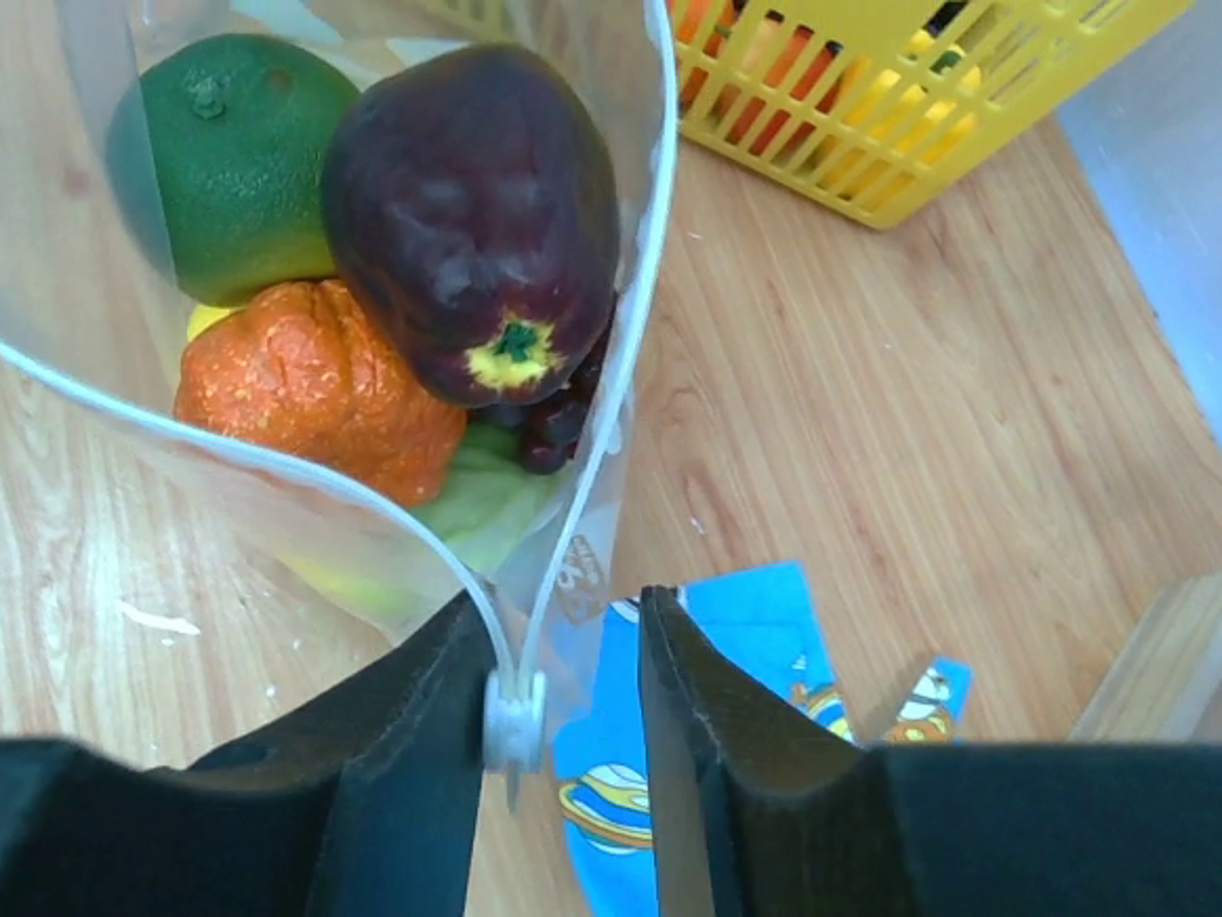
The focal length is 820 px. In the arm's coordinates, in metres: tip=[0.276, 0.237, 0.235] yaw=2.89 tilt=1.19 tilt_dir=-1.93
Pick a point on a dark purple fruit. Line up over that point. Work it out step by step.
Dark purple fruit: at (470, 184)
Going straight down, the gripper lands at: (448, 696)
Error right in the picture ~ -0.023 m (measured parallel to the ground, though from here the point appears right of the landing spot)
Error up in the picture ~ 0.086 m
Picture right, in the arm's axes = (cos(yaw), sin(yaw)) = (cos(2.89), sin(2.89)) = (-0.969, 0.249)
Picture up, in the arm's axes = (-sin(yaw), cos(yaw)) = (-0.249, -0.969)
Move = error right * picture right + error up * picture up = -0.023 * (-0.969, 0.249) + 0.086 * (-0.249, -0.969) = (0.001, -0.089) m
New position = tip + move = (0.276, 0.237) + (0.001, -0.089) = (0.277, 0.148) m
Length of the move = sqrt(0.001**2 + (-0.089)**2) = 0.089 m
Lined up already (within 0.02 m)? 0.089 >= 0.02, so no
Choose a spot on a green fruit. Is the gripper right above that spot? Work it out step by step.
Green fruit: at (245, 110)
Going straight down, the gripper lands at: (448, 696)
Error right in the picture ~ -0.077 m
Error up in the picture ~ 0.128 m
Picture right, in the arm's axes = (cos(yaw), sin(yaw)) = (cos(2.89), sin(2.89)) = (-0.969, 0.249)
Picture up, in the arm's axes = (-sin(yaw), cos(yaw)) = (-0.249, -0.969)
Move = error right * picture right + error up * picture up = -0.077 * (-0.969, 0.249) + 0.128 * (-0.249, -0.969) = (0.043, -0.143) m
New position = tip + move = (0.276, 0.237) + (0.043, -0.143) = (0.319, 0.094) m
Length of the move = sqrt(0.043**2 + (-0.143)**2) = 0.149 m
Lined up (within 0.02 m)? 0.149 >= 0.02, so no
